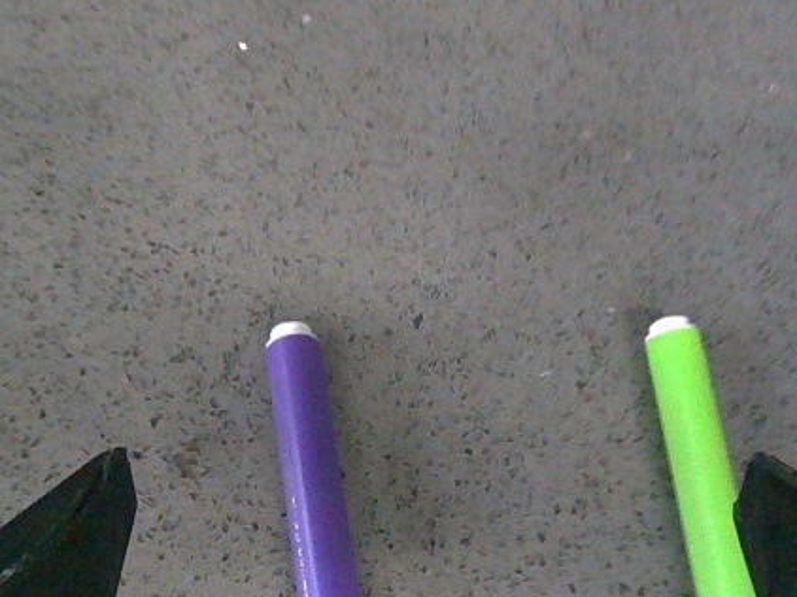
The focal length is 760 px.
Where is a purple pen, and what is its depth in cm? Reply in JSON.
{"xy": [318, 529], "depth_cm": 18.4}
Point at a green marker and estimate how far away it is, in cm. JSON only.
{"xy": [705, 454], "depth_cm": 20.0}
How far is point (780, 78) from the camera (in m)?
0.283
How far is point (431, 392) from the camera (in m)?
0.215
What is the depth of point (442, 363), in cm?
21.9
